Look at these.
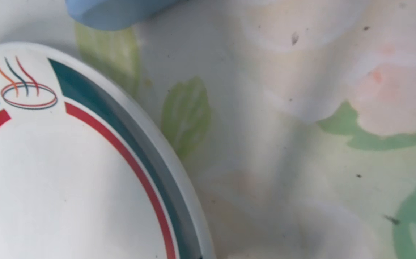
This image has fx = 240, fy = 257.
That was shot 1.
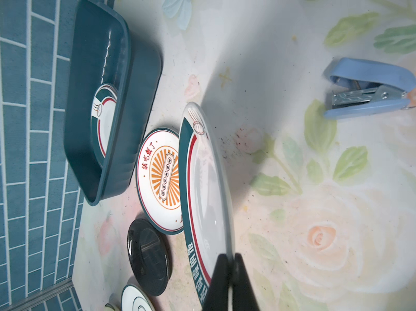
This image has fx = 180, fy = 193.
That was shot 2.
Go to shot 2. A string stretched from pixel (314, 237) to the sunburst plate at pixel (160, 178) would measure 0.284 m.
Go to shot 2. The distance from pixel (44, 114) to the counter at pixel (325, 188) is 0.653 m.
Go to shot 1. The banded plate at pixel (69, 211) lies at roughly 0.124 m from the camera.
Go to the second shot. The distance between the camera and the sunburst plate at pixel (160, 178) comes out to 0.364 m.
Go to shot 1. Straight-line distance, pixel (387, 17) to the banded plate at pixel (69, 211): 0.152 m.
